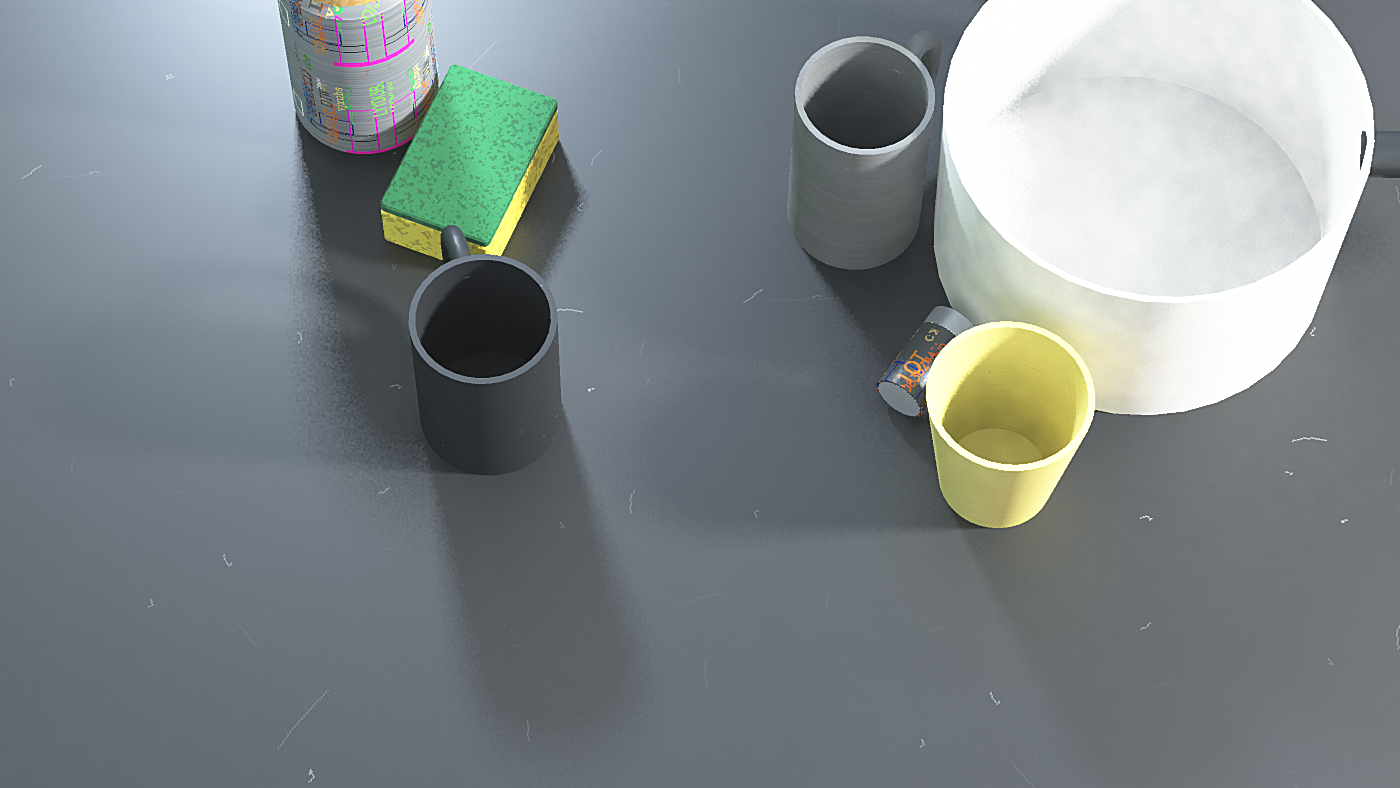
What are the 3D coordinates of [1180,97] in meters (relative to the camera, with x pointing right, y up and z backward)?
(0.242, 0.149, -1.813)

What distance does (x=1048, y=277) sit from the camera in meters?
1.643

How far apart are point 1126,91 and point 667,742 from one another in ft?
1.379

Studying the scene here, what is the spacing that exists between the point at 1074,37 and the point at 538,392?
1.100ft

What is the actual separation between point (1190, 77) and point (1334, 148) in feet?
0.328

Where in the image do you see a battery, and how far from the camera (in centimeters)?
[919,361], 171.6 centimeters

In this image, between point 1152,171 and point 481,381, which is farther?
point 1152,171

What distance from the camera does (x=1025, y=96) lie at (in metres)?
1.811

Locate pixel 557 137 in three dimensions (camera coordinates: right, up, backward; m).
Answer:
(-0.071, 0.128, -1.796)

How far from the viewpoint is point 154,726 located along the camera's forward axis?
1.651m

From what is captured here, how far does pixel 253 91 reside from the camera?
5.948ft

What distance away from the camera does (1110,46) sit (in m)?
1.795

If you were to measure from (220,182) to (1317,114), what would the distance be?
53.9cm

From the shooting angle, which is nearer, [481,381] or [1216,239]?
[481,381]

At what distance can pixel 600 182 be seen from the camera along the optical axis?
1.791 meters

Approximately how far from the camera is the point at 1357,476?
1719 mm

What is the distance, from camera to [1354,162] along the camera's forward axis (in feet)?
5.581
